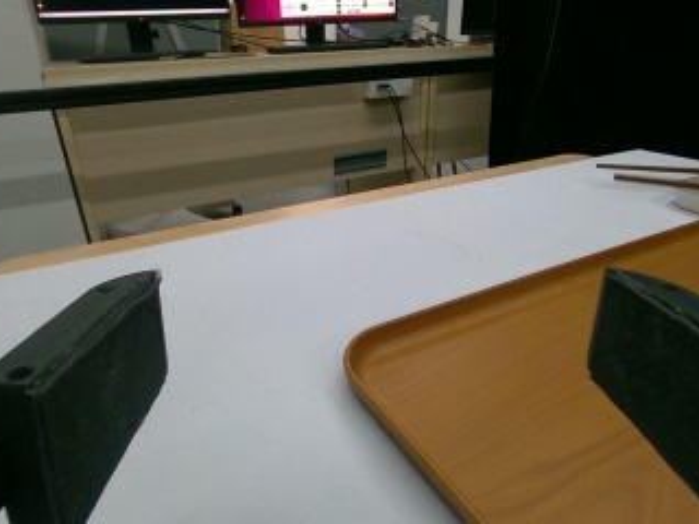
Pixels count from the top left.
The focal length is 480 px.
Operator: Pixel (75, 215) — depth?
[1] 2.3 feet [2] 1.3 feet [3] 0.7 feet [4] 4.1 feet
Robot: [4]
Operator: Tell me how far into the scene pixel (258, 219) sits, measured from the camera.
[1] 3.2 feet [2] 1.7 feet [3] 6.1 feet
Robot: [2]
Operator: Estimate the camera's range to pixel (459, 51).
[1] 2.8 feet [2] 4.8 feet
Robot: [2]
